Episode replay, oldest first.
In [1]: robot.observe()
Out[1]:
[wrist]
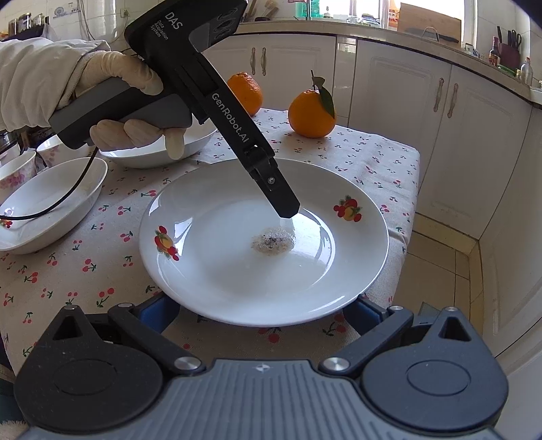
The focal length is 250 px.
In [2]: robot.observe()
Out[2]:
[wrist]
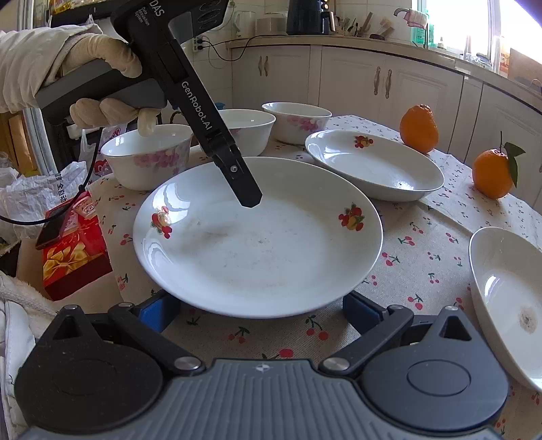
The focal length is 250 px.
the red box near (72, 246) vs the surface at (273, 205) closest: The surface at (273, 205).
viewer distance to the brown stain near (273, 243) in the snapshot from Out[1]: 0.179 m.
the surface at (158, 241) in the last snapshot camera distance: 0.171 m.
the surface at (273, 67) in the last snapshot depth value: 1.360 m.
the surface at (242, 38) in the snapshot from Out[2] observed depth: 1.427 m.
